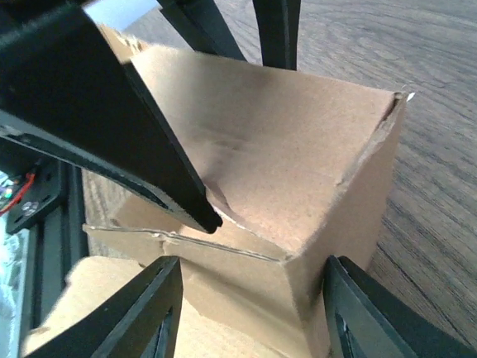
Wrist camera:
> Horizontally speaking, is the box at 290,149 right of the tool tip?
yes
> How far does the TCP still need to travel forward to reach the level of the box at 290,149? In centimetres, please. Number only.
1.3
